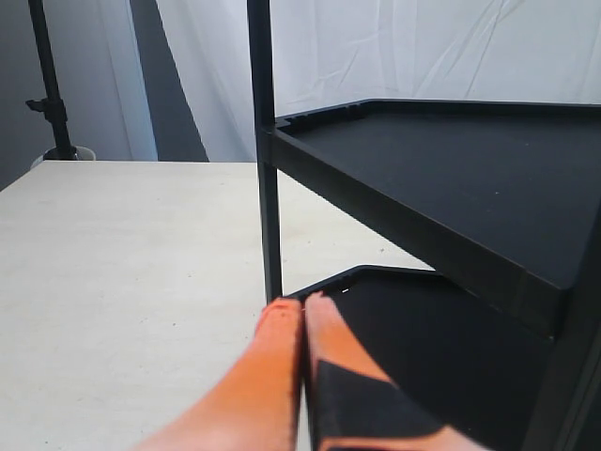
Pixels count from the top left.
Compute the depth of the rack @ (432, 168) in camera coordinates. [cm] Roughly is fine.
27 cm.
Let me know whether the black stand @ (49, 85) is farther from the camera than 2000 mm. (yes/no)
No.
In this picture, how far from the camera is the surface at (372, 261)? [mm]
527 mm.
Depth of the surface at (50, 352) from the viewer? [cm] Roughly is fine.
39 cm.
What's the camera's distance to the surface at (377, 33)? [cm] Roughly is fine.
85 cm.
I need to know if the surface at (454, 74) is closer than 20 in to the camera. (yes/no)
No.
